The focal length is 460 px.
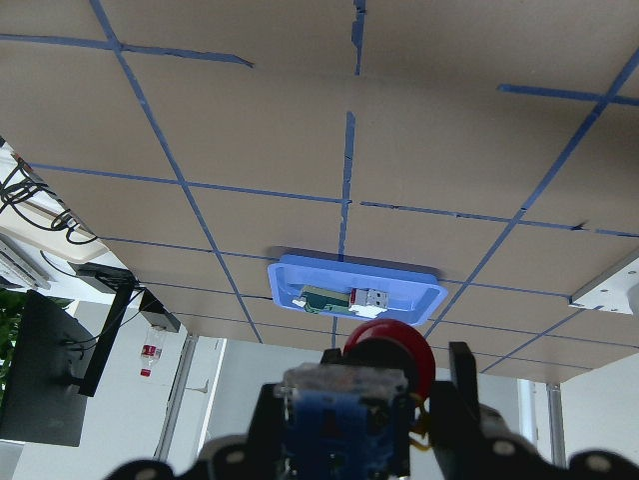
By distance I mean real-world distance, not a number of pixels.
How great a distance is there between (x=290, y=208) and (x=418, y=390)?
54.6 cm

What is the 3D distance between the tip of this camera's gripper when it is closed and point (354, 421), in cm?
2.5

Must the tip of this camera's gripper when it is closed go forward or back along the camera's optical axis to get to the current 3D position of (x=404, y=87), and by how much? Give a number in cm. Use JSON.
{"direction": "forward", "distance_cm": 29.6}

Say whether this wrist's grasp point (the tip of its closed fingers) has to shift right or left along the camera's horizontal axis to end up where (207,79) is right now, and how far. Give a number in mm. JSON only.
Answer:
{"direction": "left", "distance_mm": 134}

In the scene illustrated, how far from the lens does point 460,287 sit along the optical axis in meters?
0.892

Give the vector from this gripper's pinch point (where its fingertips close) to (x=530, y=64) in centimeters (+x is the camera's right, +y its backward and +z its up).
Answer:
(17.3, -25.3, 21.4)

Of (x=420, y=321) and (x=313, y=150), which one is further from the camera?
(x=420, y=321)

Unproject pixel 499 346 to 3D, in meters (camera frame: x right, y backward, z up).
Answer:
(0.458, -1.212, -0.288)

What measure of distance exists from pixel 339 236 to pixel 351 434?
0.629 metres

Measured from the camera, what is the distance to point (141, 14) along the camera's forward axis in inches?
16.47

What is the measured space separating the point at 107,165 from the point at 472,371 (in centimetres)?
62.5

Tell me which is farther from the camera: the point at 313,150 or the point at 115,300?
the point at 115,300

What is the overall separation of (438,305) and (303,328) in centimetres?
45.2

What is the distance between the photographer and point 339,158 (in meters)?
0.573

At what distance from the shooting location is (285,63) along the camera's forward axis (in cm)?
44.8

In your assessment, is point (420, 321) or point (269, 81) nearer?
point (269, 81)

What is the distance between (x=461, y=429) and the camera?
12.4 centimetres

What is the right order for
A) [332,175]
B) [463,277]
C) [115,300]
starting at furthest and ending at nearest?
1. [115,300]
2. [463,277]
3. [332,175]

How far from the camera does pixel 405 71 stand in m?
0.438

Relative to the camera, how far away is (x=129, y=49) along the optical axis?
1.500ft

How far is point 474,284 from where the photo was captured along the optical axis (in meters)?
0.868

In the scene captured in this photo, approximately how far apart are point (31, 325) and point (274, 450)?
114.0cm

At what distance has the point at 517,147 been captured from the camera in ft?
1.681

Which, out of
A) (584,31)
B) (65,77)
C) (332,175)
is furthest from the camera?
(332,175)

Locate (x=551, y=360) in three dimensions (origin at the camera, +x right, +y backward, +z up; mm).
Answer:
(626, -1273, -342)

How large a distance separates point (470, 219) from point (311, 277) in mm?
379

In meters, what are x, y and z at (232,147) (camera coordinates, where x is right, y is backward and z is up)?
(-0.117, -0.580, 0.112)
